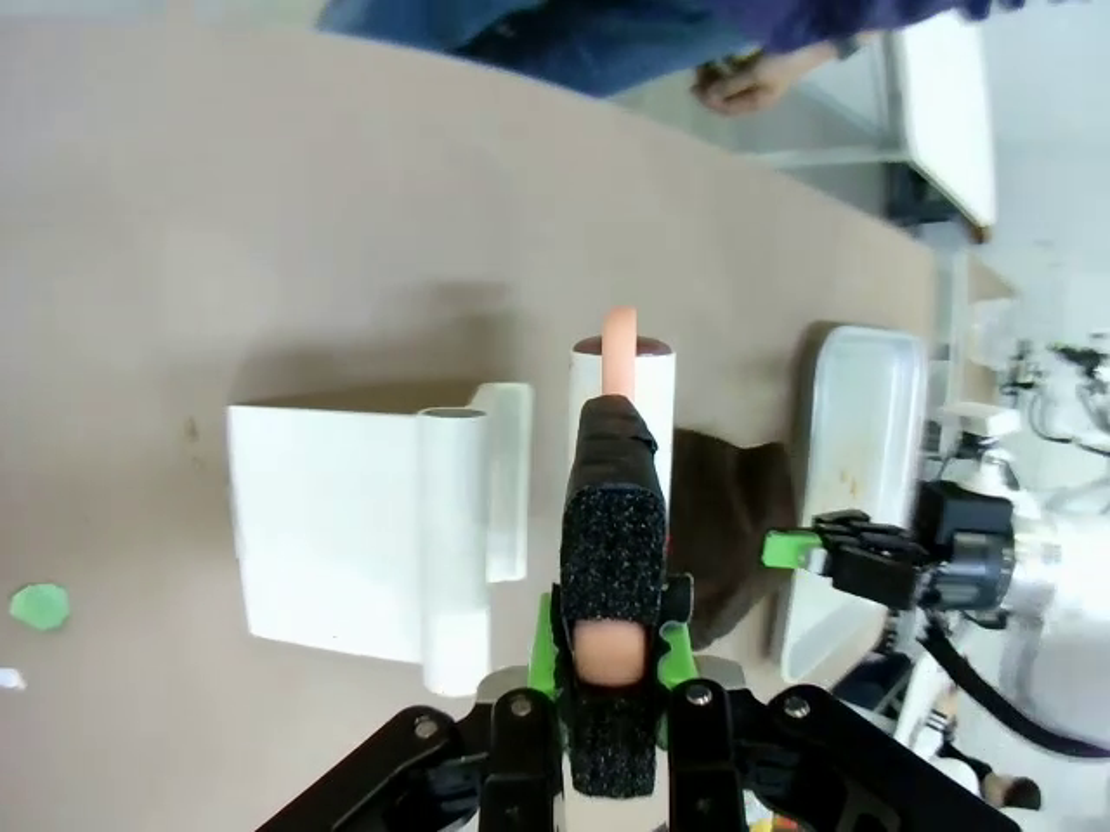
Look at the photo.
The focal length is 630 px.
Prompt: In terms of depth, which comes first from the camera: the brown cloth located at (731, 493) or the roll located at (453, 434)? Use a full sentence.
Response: Out of the brown cloth located at (731, 493) and the roll located at (453, 434), closest to the camera is the roll.

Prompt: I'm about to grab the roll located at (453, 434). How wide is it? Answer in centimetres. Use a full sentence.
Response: The roll located at (453, 434) is roughly 2.4 centimetres across.

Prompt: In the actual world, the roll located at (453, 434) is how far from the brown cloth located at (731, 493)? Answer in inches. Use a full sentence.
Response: The 3D distance between the roll located at (453, 434) and the brown cloth located at (731, 493) comes to 11.7 inches.

